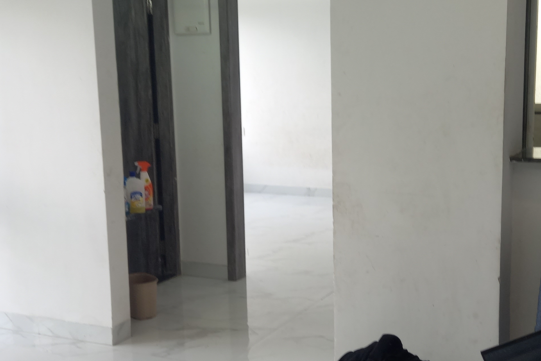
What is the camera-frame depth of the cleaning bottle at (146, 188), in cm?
476.0
